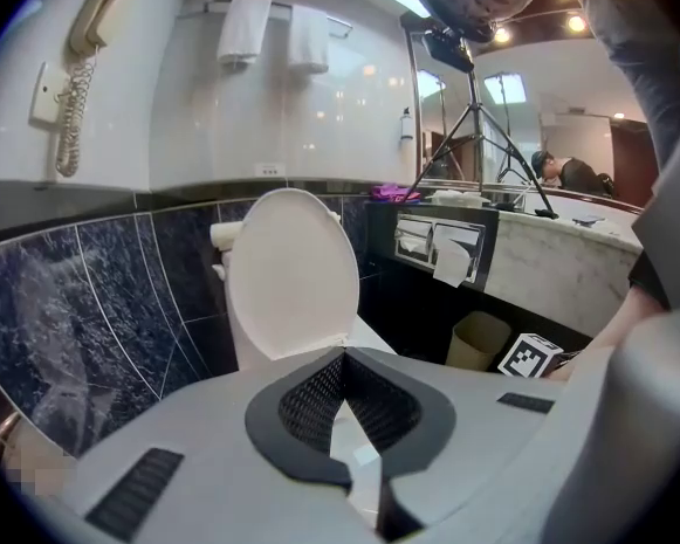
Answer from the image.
distance between point x=474, y=164 and the raised lid at pixel x=293, y=272 = 104 cm
point x=405, y=260 range from camera = 64 cm
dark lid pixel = not in view
